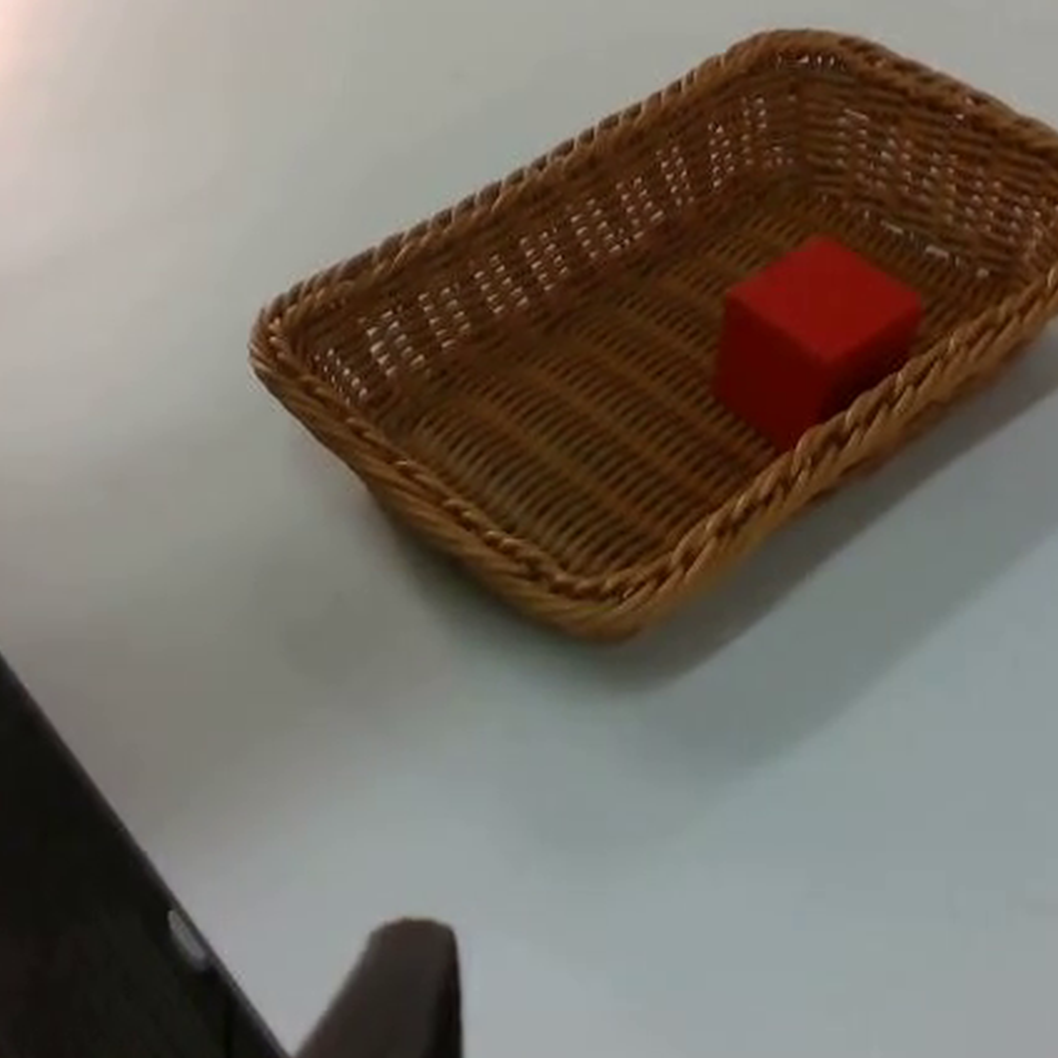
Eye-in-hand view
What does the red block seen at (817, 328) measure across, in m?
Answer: To grasp the red block seen at (817, 328), the gripper must open about 0.072 meters.
